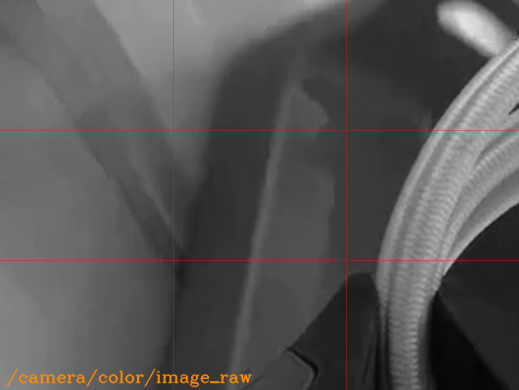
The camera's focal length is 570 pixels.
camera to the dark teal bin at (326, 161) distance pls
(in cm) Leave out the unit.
21.2
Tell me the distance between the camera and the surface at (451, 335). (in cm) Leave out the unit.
8.5
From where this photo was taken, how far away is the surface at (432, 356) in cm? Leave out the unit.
9.7
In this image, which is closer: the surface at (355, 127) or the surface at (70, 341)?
surface at (70, 341)
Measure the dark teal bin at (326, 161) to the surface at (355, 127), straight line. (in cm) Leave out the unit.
1.9
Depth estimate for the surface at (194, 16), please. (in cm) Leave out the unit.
18.5
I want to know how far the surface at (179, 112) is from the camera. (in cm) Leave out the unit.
18.5
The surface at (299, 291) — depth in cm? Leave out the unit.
20.8
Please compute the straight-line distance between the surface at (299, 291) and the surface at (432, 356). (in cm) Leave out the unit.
11.2
